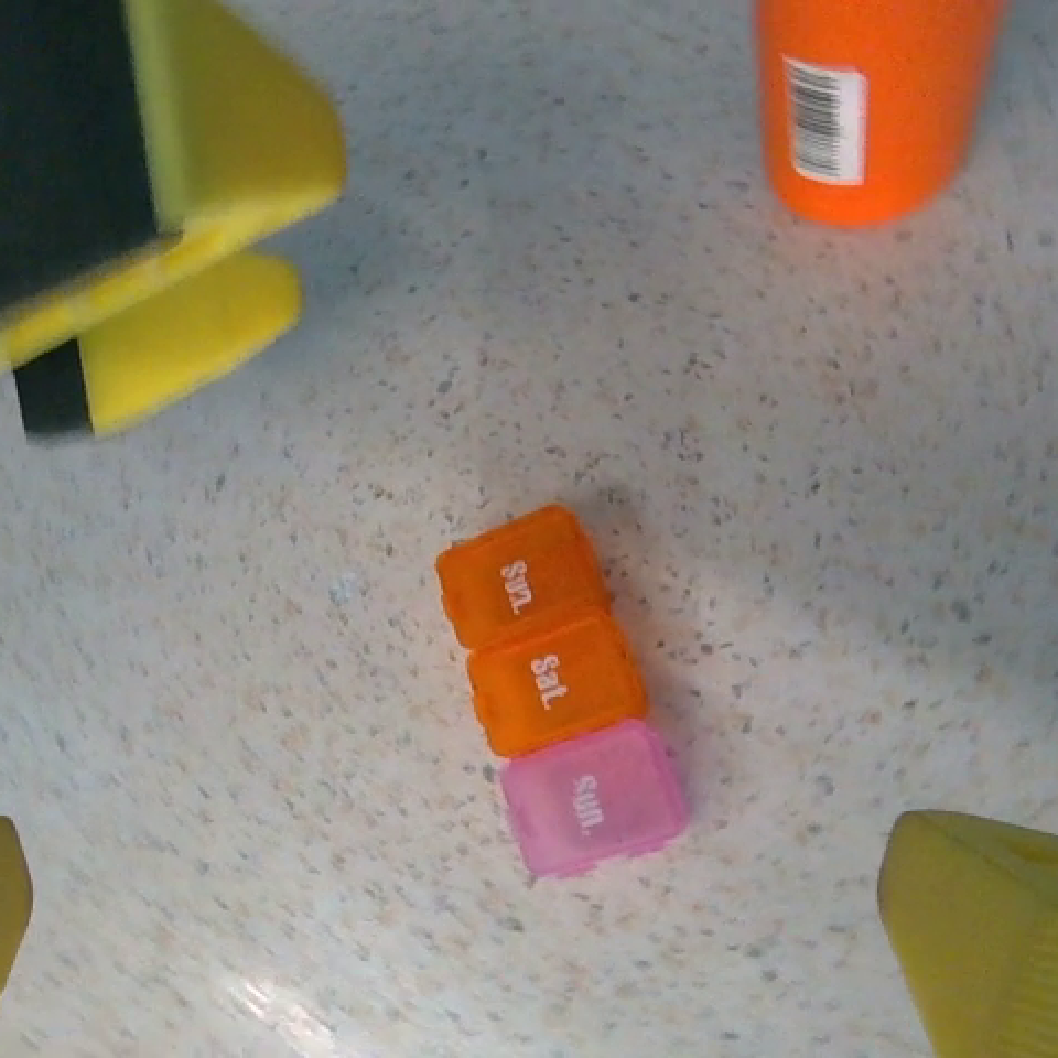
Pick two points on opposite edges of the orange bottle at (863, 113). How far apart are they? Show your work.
Physical size ≈ 4.8 cm
Edge pixels: (763, 113), (975, 113)
Size in the image = 975 - 763 = 212 px
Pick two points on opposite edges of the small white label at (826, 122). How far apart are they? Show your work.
Physical size ≈ 1.6 cm
Edge pixels: (792, 122), (865, 122)
Size in the image = 865 - 792 = 73 px
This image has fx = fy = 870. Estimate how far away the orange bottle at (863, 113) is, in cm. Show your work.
Depth = focal length · physical size / size in the image = 870 · 4.8 / 212 = 19.7 cm
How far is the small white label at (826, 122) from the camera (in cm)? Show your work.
Depth = focal length · physical size / size in the image = 870 · 1.6 / 73 = 19.1 cm
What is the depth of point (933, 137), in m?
0.201
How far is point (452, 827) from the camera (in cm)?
23.5
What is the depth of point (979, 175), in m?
0.226
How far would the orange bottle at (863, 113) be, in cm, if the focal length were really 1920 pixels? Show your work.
Depth = focal length · physical size / size in the image = 1920 · 4.8 / 212 = 43.5 cm
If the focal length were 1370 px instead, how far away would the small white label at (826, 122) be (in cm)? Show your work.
Depth = focal length · physical size / size in the image = 1370 · 1.6 / 73 = 30.0 cm
